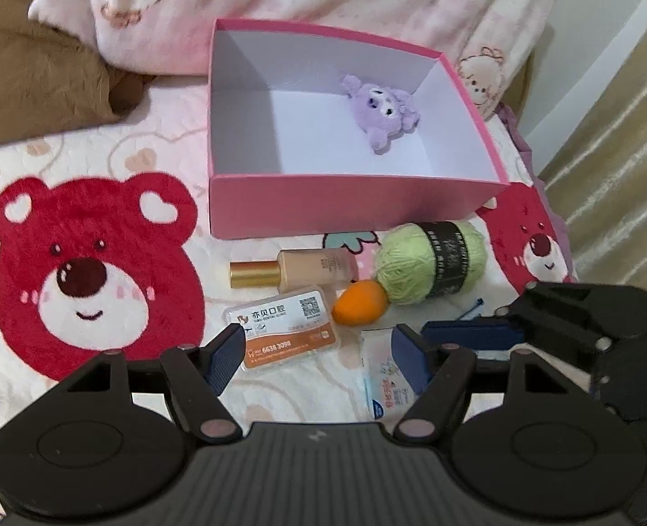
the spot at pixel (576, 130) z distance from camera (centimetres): 59
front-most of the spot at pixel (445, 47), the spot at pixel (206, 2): spot at pixel (206, 2)
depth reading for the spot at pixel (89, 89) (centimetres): 25
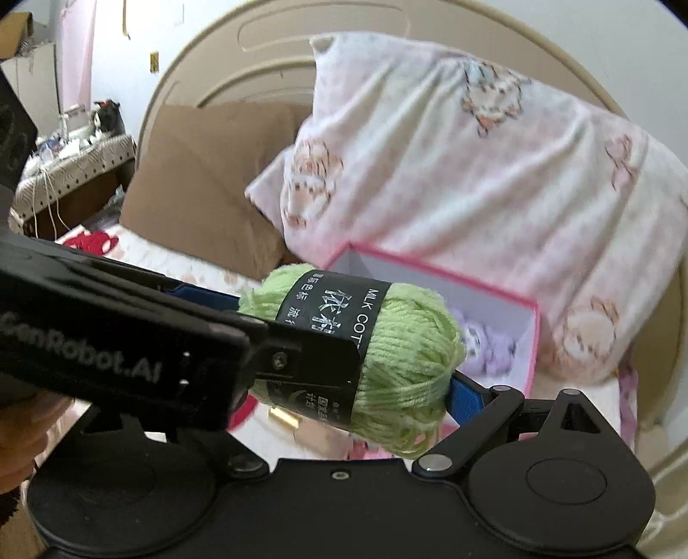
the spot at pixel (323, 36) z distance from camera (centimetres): 38
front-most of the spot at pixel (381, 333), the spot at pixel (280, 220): spot at pixel (381, 333)
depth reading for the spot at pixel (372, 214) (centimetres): 45
